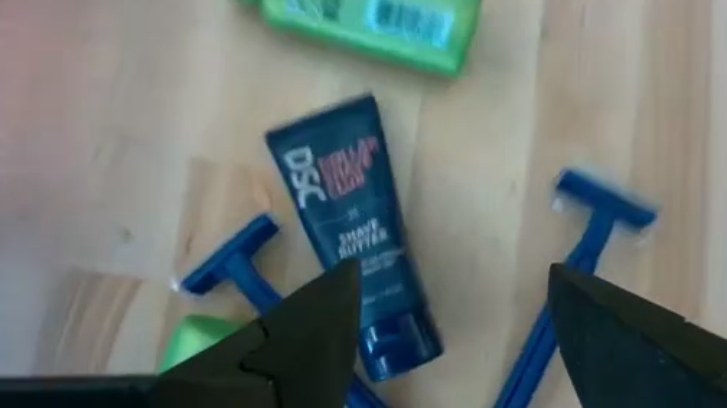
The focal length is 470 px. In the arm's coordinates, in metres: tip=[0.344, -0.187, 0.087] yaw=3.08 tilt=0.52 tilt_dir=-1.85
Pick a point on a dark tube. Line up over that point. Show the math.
Dark tube: pixel (355, 245)
Where the gripper would land: (420, 277)
Gap right in the image ≈ -0.024 m
Gap up in the image ≈ 0.012 m
Image right, in the arm's axes = (cos(yaw), sin(yaw)) = (cos(3.08), sin(3.08)) = (-0.998, 0.062)
Image up, in the arm's axes = (-sin(yaw), cos(yaw)) = (-0.062, -0.998)
Move = gap right · image right + gap up · image up = -0.024 · (-0.998, 0.062) + 0.012 · (-0.062, -0.998) = (0.023, -0.013) m
Target = tip + move = (0.344, -0.187) + (0.023, -0.013) = (0.367, -0.200) m
Distance to move = √(0.023² + (-0.013)²) = 0.026 m
Lined up to begin with (within 0.02 m)? 0.026 ≥ 0.02, so no
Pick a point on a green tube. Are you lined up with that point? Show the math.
Green tube: pixel (352, 5)
Where the gripper would land: (420, 277)
Gap right in the image ≈ -0.026 m
Gap up in the image ≈ 0.097 m
Image right, in the arm's axes = (cos(yaw), sin(yaw)) = (cos(3.08), sin(3.08)) = (-0.998, 0.062)
Image up, in the arm's axes = (-sin(yaw), cos(yaw)) = (-0.062, -0.998)
Move = gap right · image right + gap up · image up = -0.026 · (-0.998, 0.062) + 0.097 · (-0.062, -0.998) = (0.020, -0.098) m
Target = tip + move = (0.344, -0.187) + (0.020, -0.098) = (0.364, -0.285) m
Distance to move = √(0.020² + (-0.098)²) = 0.100 m
Lined up (within 0.02 m)? 0.100 ≥ 0.02, so no
